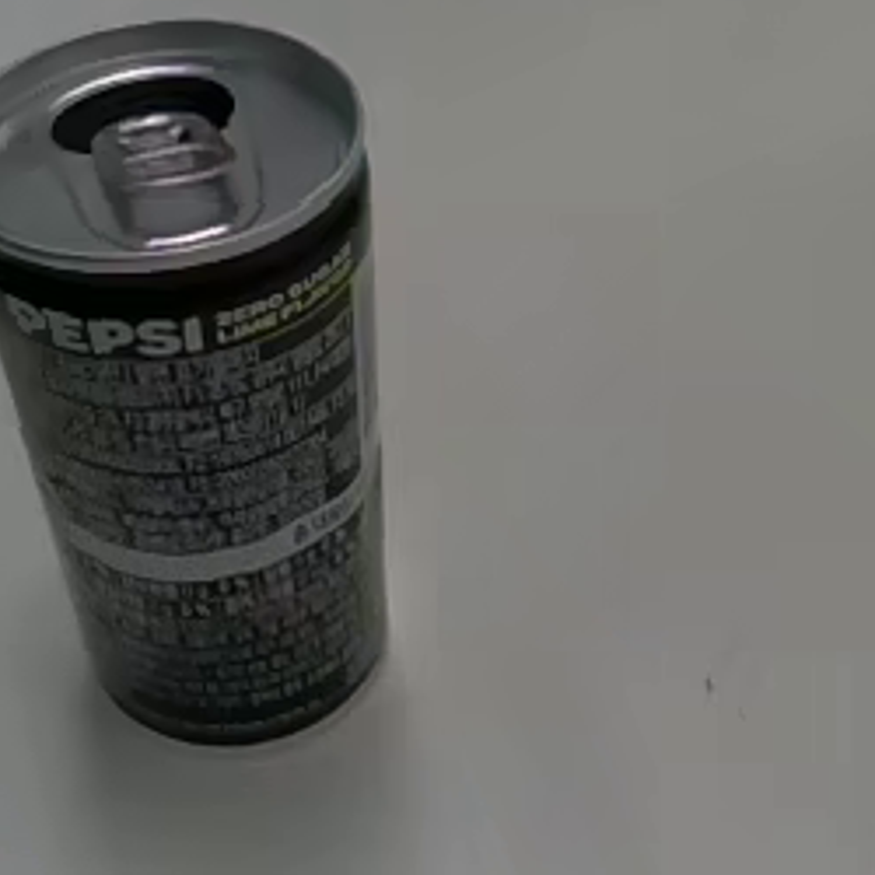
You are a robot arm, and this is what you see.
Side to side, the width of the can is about 4.7 centimeters.
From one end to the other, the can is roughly 10.9 centimeters.
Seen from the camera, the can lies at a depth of 16.3 centimeters.
